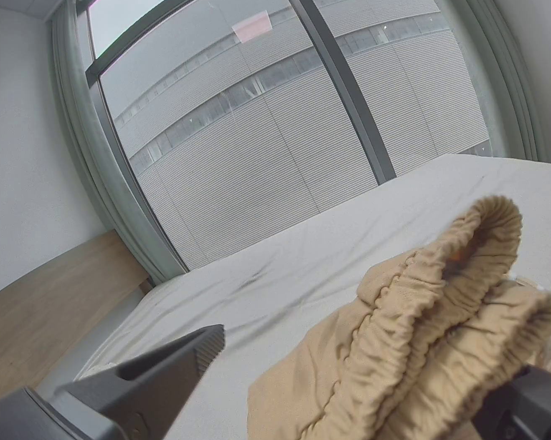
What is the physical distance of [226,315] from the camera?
56.6 cm

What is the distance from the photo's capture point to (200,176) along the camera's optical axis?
49.96 inches

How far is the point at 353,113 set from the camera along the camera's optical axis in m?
0.978

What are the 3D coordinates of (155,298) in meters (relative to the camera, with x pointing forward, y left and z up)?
(1.110, 0.673, -0.424)

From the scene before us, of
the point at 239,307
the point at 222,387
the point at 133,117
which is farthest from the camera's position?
the point at 133,117

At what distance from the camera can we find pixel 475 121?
0.803 m

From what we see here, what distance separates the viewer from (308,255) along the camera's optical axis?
2.153ft

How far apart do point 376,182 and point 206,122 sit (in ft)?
3.381

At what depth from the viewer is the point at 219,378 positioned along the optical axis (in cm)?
35.6

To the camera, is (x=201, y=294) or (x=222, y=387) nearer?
(x=222, y=387)

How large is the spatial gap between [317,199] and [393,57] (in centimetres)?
87.4

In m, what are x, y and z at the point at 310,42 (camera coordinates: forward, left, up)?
(0.977, -0.147, 0.982)

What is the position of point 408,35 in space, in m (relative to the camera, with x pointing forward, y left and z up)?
(0.770, -0.644, 0.987)

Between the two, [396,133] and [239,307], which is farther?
[396,133]

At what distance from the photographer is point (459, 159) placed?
702 mm

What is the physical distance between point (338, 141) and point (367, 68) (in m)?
0.417

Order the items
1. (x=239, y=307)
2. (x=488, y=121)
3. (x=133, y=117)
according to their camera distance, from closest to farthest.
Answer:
1. (x=239, y=307)
2. (x=488, y=121)
3. (x=133, y=117)

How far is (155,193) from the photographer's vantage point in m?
1.348

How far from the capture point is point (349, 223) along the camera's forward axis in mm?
733

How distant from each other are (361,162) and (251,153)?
617 millimetres

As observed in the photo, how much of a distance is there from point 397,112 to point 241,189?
93.9 centimetres

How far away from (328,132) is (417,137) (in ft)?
1.569

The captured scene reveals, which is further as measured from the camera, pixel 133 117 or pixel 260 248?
pixel 133 117
